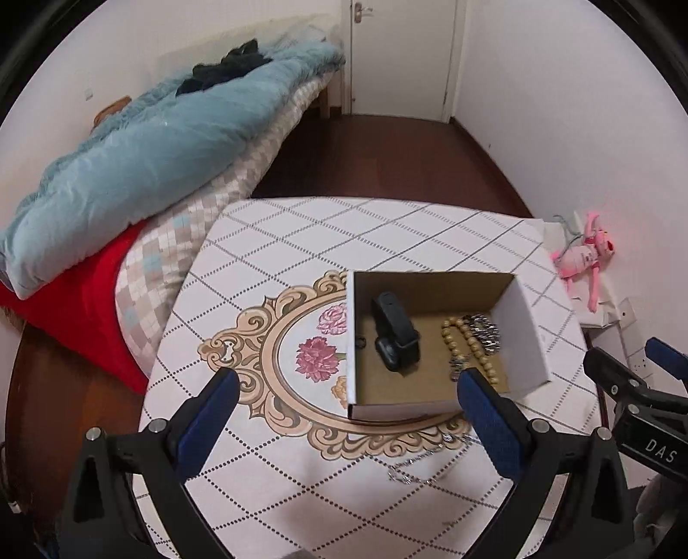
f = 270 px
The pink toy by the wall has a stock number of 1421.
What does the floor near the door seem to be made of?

It seems to be made of dark brown wood or a wood-look material.

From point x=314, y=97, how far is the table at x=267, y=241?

108.0 cm

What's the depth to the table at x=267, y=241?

35.4 cm

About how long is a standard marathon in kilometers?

A standard marathon is about 42.2 kilometers long.

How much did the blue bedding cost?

The photo can't show what the blue bedding cost, so I can't tell.

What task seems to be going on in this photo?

Small items such as beaded jewelry seem to be getting put into or taken out of an open box with a gripper.

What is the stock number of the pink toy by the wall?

1421

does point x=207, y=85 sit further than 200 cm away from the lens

no

